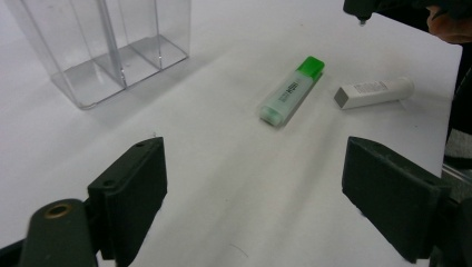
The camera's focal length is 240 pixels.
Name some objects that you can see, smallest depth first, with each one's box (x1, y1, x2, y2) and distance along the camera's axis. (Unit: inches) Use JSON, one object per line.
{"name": "clear plastic organizer", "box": [7, 0, 190, 109], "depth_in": 7.0}
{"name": "green highlighter", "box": [259, 57, 325, 127], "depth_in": 8.8}
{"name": "white eraser", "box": [334, 77, 414, 109], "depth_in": 9.7}

